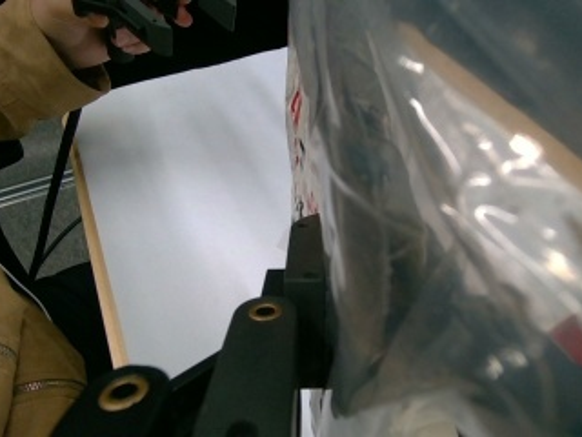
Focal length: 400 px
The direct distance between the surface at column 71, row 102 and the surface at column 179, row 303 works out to 256mm.
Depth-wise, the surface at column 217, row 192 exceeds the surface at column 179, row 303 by 82mm.
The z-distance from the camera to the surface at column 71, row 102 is 448mm.
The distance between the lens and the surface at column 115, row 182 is 471mm.
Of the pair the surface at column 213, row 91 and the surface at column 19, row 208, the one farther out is the surface at column 19, row 208.
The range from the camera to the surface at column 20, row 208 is 1370mm.
